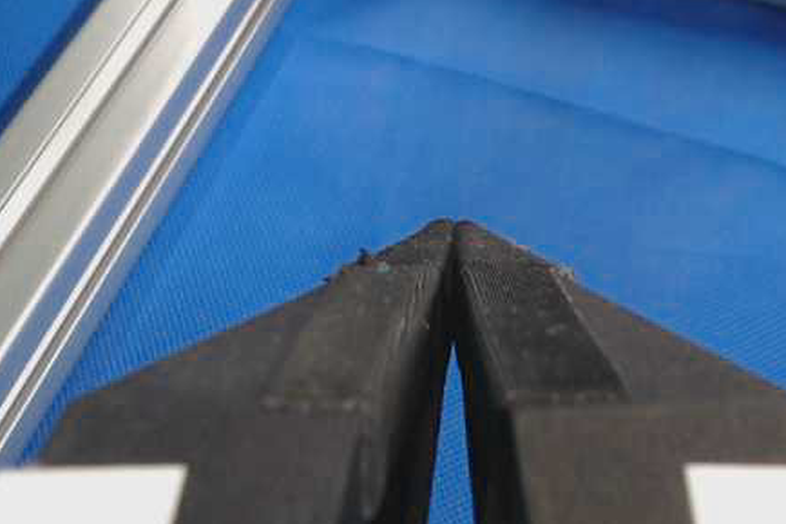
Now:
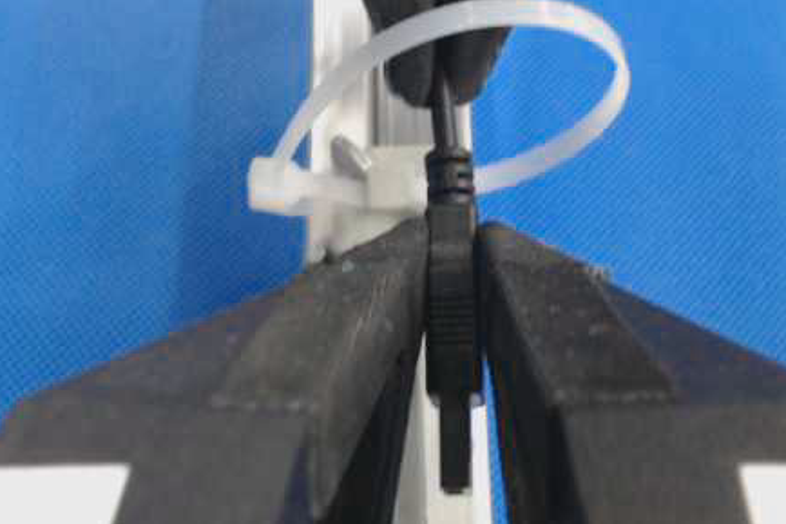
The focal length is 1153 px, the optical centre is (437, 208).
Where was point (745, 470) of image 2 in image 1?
on the gripper
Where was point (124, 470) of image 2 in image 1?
on the gripper
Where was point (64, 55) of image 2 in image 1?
out of view
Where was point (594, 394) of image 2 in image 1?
on the gripper
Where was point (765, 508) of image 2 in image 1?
on the gripper
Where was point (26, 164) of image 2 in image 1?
out of view
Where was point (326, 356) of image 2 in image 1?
on the gripper
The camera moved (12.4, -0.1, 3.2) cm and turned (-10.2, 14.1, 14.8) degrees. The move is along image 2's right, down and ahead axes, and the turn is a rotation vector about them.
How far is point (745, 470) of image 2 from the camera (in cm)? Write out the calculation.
In image 1: it moves with the camera, so can't triangulate
Depth ≈ 6.7 cm
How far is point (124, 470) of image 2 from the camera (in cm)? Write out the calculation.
In image 1: it moves with the camera, so can't triangulate
Depth ≈ 6.8 cm
